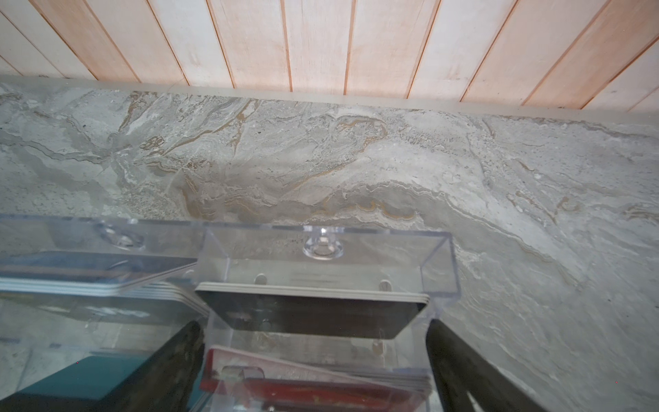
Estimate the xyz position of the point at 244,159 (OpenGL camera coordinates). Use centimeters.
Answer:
(-7.0, 4.1, -23.2)

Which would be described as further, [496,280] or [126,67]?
[126,67]

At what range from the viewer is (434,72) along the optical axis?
260 millimetres

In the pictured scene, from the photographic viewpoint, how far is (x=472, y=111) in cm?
25.4

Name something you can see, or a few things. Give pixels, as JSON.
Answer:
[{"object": "dark red card", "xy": [313, 389]}]

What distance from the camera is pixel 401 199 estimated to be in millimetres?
207

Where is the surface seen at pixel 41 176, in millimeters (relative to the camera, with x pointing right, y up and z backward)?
(-276, 25, -233)

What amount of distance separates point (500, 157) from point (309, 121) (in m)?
0.191

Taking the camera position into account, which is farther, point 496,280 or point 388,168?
point 388,168

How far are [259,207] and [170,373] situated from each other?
14.6 centimetres

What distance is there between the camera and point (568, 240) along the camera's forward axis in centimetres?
18.7

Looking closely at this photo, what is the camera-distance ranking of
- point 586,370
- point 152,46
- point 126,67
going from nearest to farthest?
point 586,370 → point 152,46 → point 126,67

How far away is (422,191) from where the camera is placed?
0.210 meters

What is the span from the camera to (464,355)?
7.6 cm

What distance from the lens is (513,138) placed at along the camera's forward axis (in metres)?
0.231

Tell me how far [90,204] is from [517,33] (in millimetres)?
434

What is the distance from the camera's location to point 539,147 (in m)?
0.225

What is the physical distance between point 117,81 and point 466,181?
45.2 centimetres
